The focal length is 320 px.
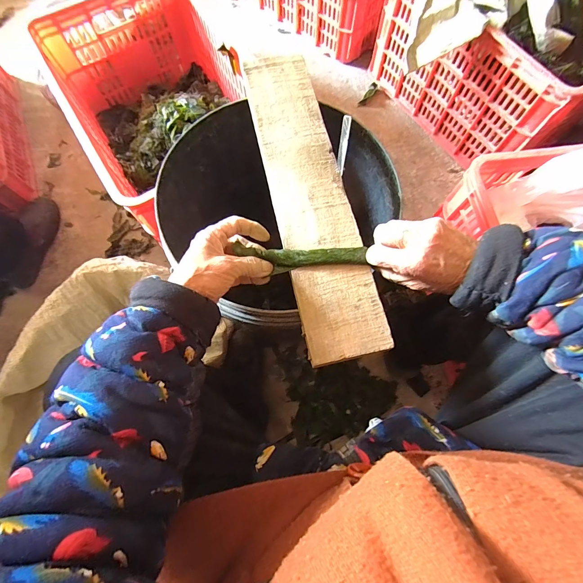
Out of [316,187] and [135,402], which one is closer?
[135,402]

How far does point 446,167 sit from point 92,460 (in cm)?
97.2

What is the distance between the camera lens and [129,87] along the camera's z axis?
0.848 meters

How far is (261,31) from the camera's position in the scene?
1087 millimetres

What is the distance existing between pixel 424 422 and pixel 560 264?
20.4 cm

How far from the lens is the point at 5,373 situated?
0.447 meters

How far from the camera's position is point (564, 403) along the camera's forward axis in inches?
12.28

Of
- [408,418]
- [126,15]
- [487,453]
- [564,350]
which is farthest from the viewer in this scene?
[126,15]

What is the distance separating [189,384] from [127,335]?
0.067 metres

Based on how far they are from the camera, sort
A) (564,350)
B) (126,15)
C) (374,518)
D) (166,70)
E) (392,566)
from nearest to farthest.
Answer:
(392,566) < (374,518) < (564,350) < (126,15) < (166,70)

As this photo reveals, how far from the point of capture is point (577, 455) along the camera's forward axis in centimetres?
30.5

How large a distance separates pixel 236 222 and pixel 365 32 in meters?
0.923

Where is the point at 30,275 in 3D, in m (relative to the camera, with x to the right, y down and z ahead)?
(-0.634, -0.040, 0.787)

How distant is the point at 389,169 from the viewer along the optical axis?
434 mm

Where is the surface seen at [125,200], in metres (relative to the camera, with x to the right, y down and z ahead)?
(-0.270, -0.148, 0.525)

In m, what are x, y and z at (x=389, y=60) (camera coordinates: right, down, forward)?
(0.268, -0.630, 0.882)

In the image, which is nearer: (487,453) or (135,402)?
(135,402)

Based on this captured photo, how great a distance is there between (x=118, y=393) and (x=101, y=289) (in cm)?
36.2

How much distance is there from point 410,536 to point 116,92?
1.059 meters

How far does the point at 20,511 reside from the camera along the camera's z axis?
19.9 cm

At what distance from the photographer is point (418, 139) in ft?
2.978

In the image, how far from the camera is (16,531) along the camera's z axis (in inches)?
7.40

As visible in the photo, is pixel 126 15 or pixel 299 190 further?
pixel 126 15
